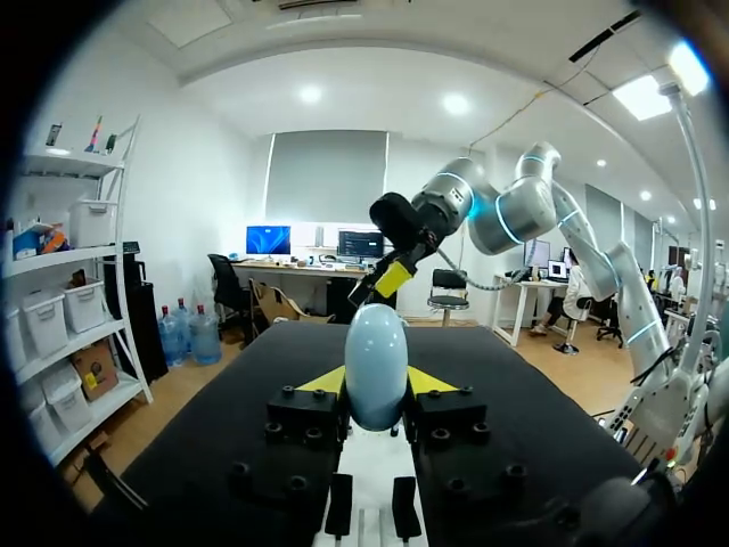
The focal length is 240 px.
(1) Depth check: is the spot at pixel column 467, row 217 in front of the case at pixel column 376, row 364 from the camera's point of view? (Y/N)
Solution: N
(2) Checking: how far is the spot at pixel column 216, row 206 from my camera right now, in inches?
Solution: About 86.3 inches
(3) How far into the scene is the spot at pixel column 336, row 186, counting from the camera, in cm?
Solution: About 275.1 centimeters
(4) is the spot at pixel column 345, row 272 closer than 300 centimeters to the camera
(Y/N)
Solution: Y
